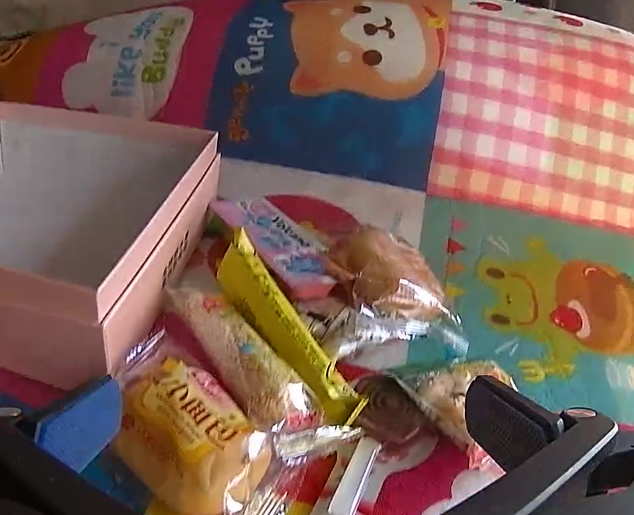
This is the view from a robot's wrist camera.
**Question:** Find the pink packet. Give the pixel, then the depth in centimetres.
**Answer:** (x=291, y=235), 34 cm

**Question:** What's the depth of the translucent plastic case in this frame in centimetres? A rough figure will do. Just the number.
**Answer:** translucent plastic case not found

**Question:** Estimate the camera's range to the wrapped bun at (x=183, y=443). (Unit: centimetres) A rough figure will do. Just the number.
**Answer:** 19

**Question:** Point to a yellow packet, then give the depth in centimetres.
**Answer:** (x=276, y=321), 27 cm

